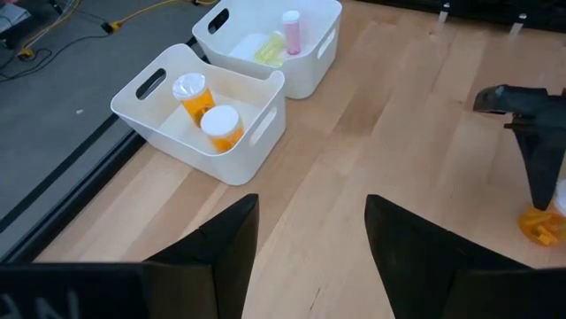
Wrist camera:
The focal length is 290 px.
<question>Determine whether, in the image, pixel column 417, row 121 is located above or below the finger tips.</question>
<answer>above</answer>
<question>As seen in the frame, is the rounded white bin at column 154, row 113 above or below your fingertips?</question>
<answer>above</answer>
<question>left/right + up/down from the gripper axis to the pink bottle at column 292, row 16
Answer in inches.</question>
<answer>0.1 in to the left, 4.6 in up</answer>
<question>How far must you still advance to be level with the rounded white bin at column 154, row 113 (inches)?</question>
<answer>12.4 in</answer>
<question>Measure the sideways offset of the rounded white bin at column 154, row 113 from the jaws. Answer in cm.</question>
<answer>20.1 cm to the left</answer>
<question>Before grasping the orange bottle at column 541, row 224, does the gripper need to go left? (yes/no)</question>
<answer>no</answer>
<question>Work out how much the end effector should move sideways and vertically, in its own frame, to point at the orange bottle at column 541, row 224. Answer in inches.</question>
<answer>9.1 in to the right, 3.6 in down</answer>
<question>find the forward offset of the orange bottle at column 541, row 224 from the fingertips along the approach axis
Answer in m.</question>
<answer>0.137 m</answer>
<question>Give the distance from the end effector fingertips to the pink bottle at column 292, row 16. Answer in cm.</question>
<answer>40.7 cm</answer>
